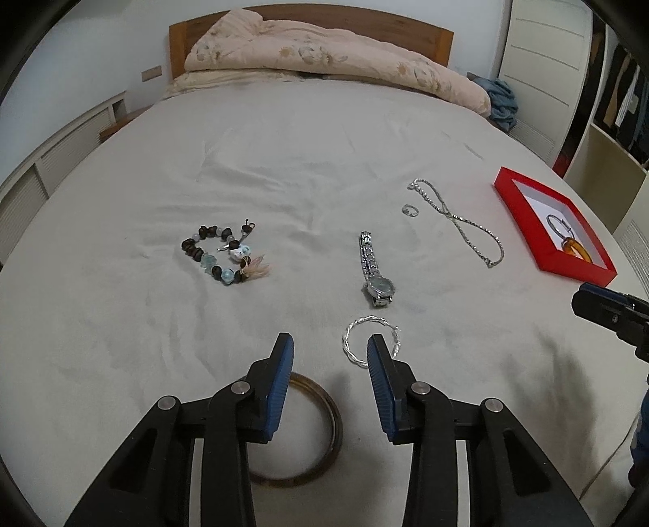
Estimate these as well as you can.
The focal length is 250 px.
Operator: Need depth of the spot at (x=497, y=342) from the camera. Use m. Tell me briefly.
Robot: Approximately 0.169m.
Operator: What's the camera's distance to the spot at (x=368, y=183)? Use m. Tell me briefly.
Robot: Approximately 0.295m.
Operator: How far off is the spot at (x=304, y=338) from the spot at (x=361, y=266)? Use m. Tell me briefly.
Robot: Straight line: 0.079m.
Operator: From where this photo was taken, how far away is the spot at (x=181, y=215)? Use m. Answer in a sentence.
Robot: It's 0.237m away.
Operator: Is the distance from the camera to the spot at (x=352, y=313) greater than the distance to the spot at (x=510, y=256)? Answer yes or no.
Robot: no
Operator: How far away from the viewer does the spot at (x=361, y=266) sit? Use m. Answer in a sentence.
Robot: The depth is 0.209m.
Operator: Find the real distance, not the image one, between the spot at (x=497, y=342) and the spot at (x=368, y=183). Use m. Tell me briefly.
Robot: 0.231m or so.
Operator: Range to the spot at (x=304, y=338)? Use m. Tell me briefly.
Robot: Roughly 0.165m from the viewpoint.
